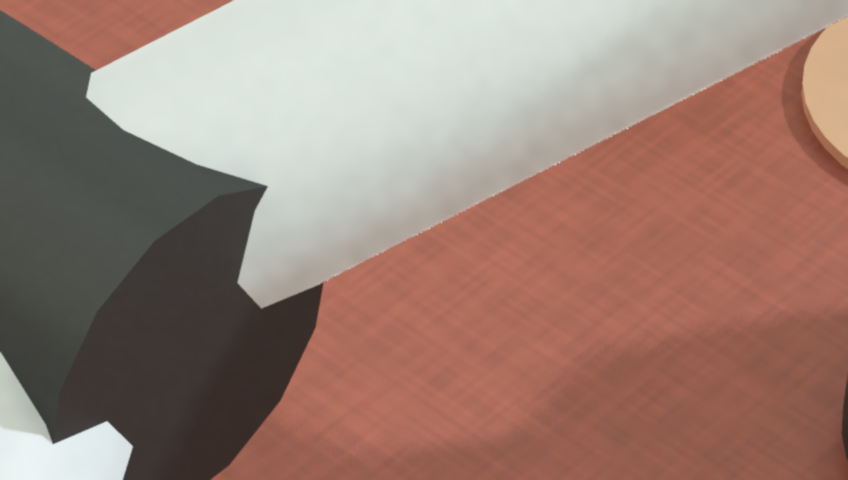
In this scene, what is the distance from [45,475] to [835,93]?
40.9 centimetres

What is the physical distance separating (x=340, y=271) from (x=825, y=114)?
0.332 meters

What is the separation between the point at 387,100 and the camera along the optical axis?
25.27 inches

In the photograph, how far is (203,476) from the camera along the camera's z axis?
67.7 cm

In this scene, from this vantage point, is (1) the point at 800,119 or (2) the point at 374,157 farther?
(1) the point at 800,119

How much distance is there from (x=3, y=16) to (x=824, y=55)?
14.61 inches

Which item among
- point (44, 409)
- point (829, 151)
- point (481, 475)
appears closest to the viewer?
point (44, 409)

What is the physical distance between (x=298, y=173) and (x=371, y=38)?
2.9cm

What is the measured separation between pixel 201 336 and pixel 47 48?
2.71 inches

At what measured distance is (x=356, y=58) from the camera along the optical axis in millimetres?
642

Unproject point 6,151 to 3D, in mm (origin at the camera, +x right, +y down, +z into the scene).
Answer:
(-80, -17, 641)

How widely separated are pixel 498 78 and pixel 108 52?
1.217ft

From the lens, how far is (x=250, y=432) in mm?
683

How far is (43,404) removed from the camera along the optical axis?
62.7 cm

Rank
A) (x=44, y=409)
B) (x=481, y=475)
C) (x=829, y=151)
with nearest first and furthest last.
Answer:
(x=44, y=409) → (x=481, y=475) → (x=829, y=151)

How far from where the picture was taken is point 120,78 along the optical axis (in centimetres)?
65.5

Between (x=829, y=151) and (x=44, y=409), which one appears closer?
(x=44, y=409)

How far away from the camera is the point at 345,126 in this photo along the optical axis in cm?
64.2

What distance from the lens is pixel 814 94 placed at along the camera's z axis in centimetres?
97.7

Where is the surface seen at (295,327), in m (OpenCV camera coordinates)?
(-0.026, 0.018, 0.676)

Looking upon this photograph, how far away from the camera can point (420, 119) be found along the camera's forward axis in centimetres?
64.3

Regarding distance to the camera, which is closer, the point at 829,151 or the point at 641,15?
the point at 641,15

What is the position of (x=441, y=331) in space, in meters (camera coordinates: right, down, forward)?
(0.005, 0.025, 0.912)
